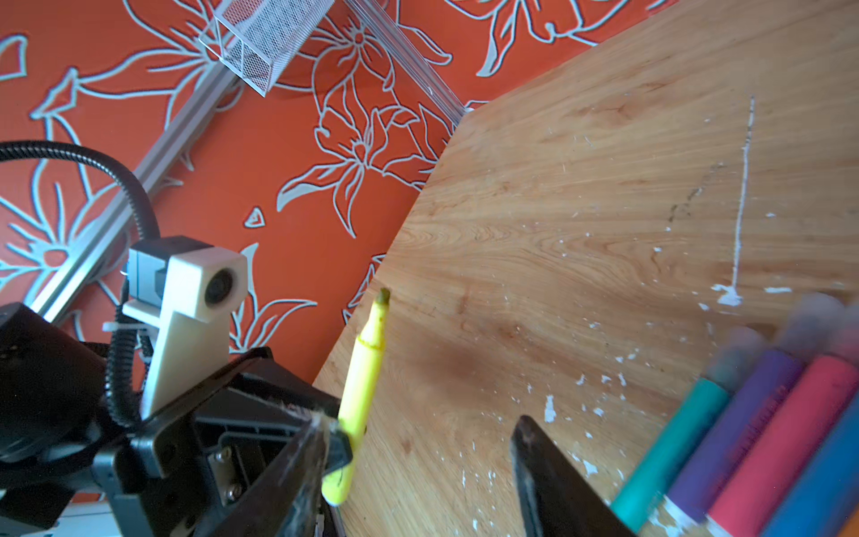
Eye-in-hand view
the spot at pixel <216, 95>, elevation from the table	16.1 inches
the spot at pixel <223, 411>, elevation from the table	8.3 inches
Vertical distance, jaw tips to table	6.9 inches
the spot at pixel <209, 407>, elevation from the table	8.5 inches
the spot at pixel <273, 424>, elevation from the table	7.5 inches
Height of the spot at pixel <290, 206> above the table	8.4 inches
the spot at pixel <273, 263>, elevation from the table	7.1 inches
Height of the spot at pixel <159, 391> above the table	9.4 inches
